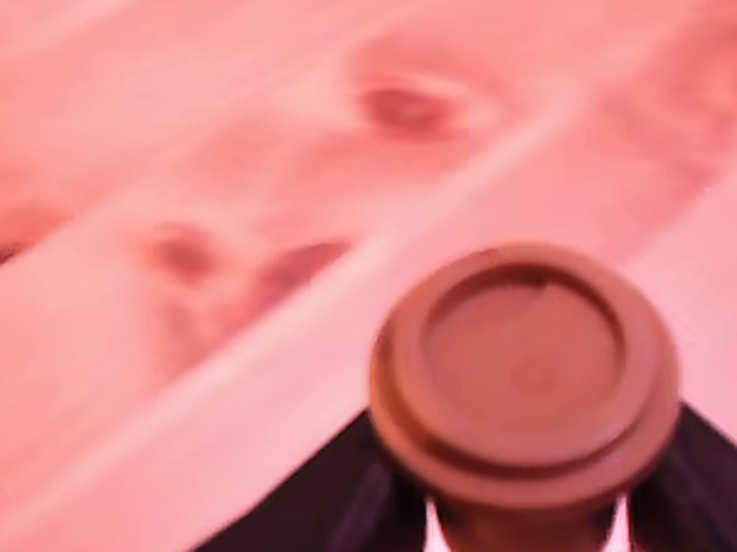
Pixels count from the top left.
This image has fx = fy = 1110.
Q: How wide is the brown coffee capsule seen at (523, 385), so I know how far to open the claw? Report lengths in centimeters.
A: About 2.9cm.
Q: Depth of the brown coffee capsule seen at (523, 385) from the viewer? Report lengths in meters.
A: About 0.101m.
